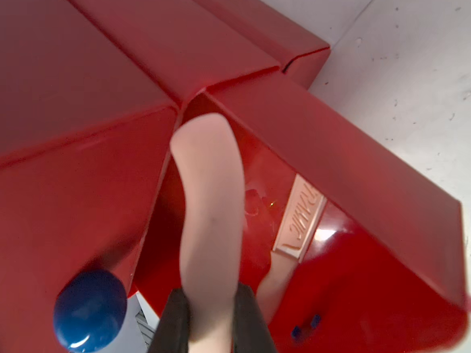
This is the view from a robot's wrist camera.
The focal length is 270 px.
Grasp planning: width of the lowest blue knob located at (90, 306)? 2.9 centimetres
